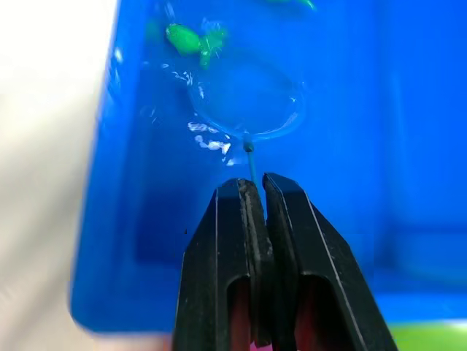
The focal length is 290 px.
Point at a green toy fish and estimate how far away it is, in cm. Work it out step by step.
Location: (187, 42)
Edges: (171, 44), (221, 49)
Apparent size = sqrt((221 - 171)^2 + (49 - 44)^2) = 50 px
Real size ≈ 2.9 cm
Depth = focal length * real size / apparent size = 290 * 2.9 / 50 = 16.8 cm
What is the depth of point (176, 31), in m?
0.164
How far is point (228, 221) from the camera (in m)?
0.067
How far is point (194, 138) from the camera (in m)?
0.157
